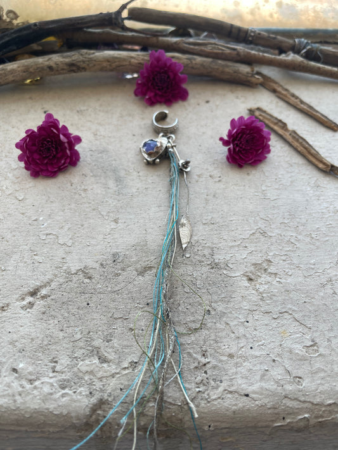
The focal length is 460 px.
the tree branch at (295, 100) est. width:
0.6 centimeters
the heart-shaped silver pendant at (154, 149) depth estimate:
23.3 centimeters
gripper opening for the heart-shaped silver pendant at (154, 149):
1.2 centimeters
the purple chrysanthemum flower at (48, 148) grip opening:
3.1 centimeters
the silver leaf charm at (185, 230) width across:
0.6 centimeters
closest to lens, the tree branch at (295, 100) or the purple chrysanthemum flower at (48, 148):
the purple chrysanthemum flower
